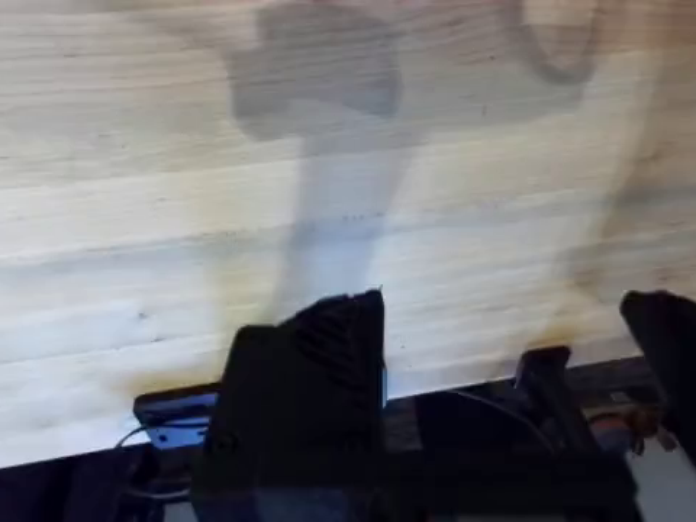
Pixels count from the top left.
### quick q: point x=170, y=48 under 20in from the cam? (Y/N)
Y

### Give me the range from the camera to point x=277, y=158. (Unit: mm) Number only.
299

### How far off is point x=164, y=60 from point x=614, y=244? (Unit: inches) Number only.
12.9

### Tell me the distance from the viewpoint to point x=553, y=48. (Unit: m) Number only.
0.275

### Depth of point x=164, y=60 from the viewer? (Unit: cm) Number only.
25.5

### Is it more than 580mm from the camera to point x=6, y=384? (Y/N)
N

